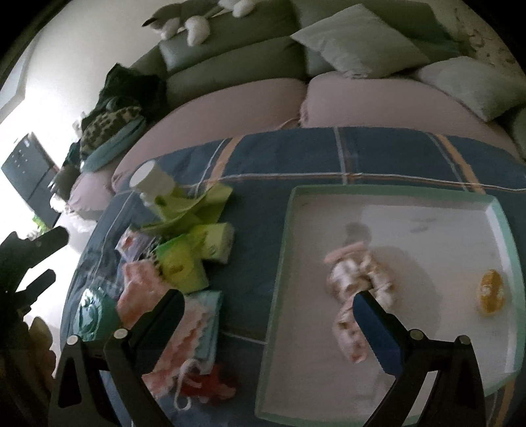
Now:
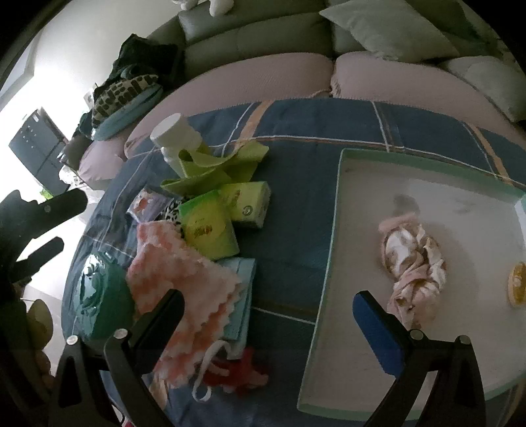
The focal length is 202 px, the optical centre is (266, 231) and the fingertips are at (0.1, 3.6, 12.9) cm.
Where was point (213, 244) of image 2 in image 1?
[184, 280]
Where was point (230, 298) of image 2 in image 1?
[200, 325]
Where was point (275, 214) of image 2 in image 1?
[239, 250]
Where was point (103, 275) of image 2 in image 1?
[97, 307]
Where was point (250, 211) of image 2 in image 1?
[215, 250]
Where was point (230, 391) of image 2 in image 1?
[205, 401]
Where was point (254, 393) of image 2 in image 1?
[226, 404]
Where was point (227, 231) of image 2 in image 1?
[195, 269]
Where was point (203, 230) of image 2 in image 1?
[176, 268]
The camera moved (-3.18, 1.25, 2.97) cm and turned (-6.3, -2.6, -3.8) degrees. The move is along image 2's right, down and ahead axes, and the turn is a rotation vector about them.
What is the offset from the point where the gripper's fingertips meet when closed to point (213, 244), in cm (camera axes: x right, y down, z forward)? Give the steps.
Same point in image 1: (184, 280)
Lens distortion: too large to triangulate
Estimated depth ≈ 17.8 cm
Right of the camera = (x - centre x) * depth / focal length = (213 - 266) * 17.8 / 202 = -4.7 cm
Down from the camera = (y - centre y) * depth / focal length = (244 - 231) * 17.8 / 202 = 1.1 cm
From the fingertips = (right, down, depth) - fingertips = (-4.7, 1.1, 17.8) - (0.1, 3.6, 12.9) = (-4.8, -2.5, 4.9) cm
Would closing now pinch that exact spot? no
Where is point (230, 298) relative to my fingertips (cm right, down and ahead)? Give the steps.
Same point in image 1: (200, 325)
Lens distortion: too large to triangulate
Estimated depth ≈ 14.8 cm
Right of the camera ≈ -2.8 cm
Down from the camera ≈ 5.2 cm
From the fingertips = (right, down, depth) - fingertips = (-2.8, 5.2, 14.8) - (0.1, 3.6, 12.9) = (-2.9, 1.6, 1.9) cm
Would closing now pinch that exact spot? no
